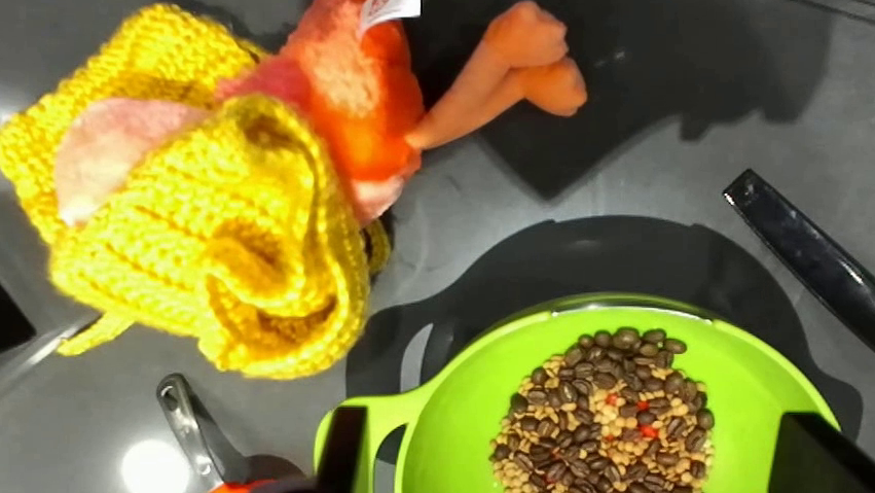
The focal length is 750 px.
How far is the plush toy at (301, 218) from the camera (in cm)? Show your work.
Physical size: about 13.4 cm
Opposite edges: (283, 47), (318, 371)
Apparent size = sqrt((318 - 283)^2 + (371 - 47)^2) = 326 px
Distance = focal length * physical size / apparent size = 750 * 13.4 / 326 = 30.8 cm
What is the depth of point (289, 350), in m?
0.312
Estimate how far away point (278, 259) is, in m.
0.300
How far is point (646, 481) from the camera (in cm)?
38.1
